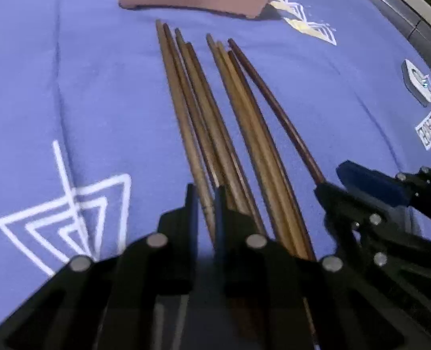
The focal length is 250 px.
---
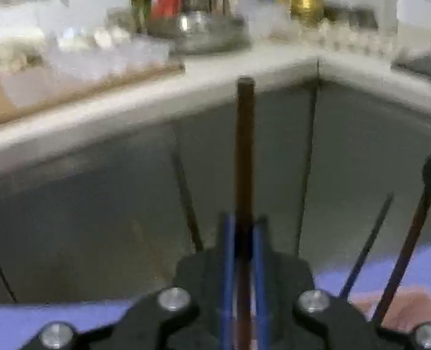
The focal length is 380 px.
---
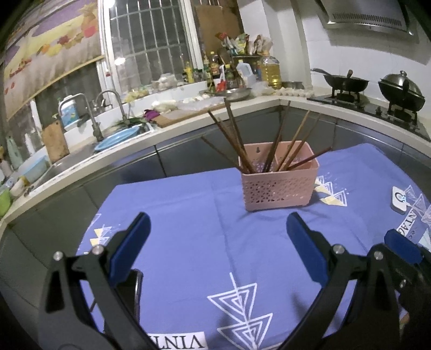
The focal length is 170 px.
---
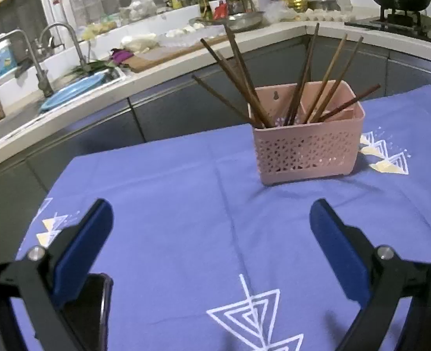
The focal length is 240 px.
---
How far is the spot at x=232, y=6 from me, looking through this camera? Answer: ~98 cm
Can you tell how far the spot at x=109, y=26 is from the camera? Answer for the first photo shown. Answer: ~16 cm
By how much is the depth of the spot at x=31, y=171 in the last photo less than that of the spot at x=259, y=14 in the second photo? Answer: 29 cm
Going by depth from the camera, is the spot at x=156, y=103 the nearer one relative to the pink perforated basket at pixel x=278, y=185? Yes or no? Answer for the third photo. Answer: no
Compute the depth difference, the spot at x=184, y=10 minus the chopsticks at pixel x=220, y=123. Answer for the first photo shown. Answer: ~4 cm
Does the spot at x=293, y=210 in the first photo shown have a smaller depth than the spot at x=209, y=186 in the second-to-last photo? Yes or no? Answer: yes
